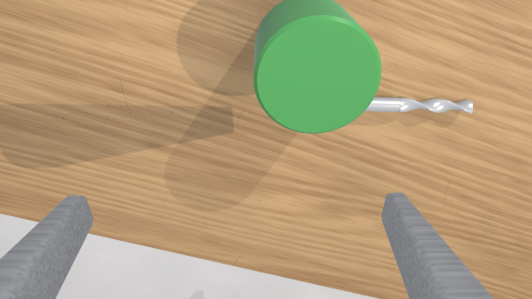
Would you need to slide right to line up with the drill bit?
yes
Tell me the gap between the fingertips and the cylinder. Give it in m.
0.058 meters
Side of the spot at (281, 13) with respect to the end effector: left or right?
right
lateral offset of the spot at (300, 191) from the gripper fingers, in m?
0.031 meters right
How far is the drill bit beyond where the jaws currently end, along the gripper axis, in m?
0.063 meters
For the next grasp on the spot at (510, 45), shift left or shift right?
right
